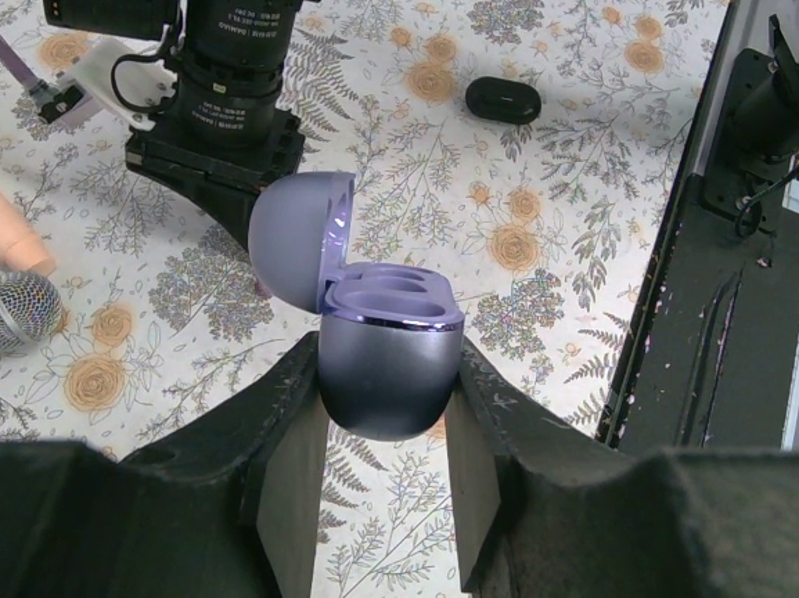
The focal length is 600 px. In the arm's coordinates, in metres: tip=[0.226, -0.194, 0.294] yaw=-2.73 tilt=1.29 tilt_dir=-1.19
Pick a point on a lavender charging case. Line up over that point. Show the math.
Lavender charging case: pixel (393, 317)
Where the gripper would land: (386, 346)
Error right in the picture: about -0.004 m
Error up in the picture: about -0.008 m (measured in the arm's xy plane; from this camera angle, the point appears above the landing spot)
Picture right, in the arm's axes = (cos(yaw), sin(yaw)) = (cos(-2.73), sin(-2.73)) = (-0.916, -0.400)
Picture up, in the arm's axes = (-sin(yaw), cos(yaw)) = (0.400, -0.916)
Move = error right * picture right + error up * picture up = -0.004 * (-0.916, -0.400) + (-0.008) * (0.400, -0.916) = (0.000, 0.009) m
Goal = tip + move = (0.226, -0.194) + (0.000, 0.009) = (0.226, -0.185) m
Length of the move = sqrt(0.000^2 + 0.009^2) = 0.009 m
Lined up to begin with (within 0.02 m)? 0.009 < 0.02, so yes
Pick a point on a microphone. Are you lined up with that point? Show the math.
Microphone: pixel (6, 317)
Where the gripper would land: (386, 346)
Error right in the picture: about -0.216 m
Error up in the picture: about 0.080 m
Picture right, in the arm's axes = (cos(yaw), sin(yaw)) = (cos(-2.73), sin(-2.73)) = (-0.916, -0.400)
Picture up, in the arm's axes = (-sin(yaw), cos(yaw)) = (0.400, -0.916)
Move = error right * picture right + error up * picture up = -0.216 * (-0.916, -0.400) + 0.080 * (0.400, -0.916) = (0.230, 0.013) m
Goal = tip + move = (0.226, -0.194) + (0.230, 0.013) = (0.456, -0.181) m
Length of the move = sqrt(0.230^2 + 0.013^2) = 0.230 m
Lined up (within 0.02 m)? 0.230 >= 0.02, so no
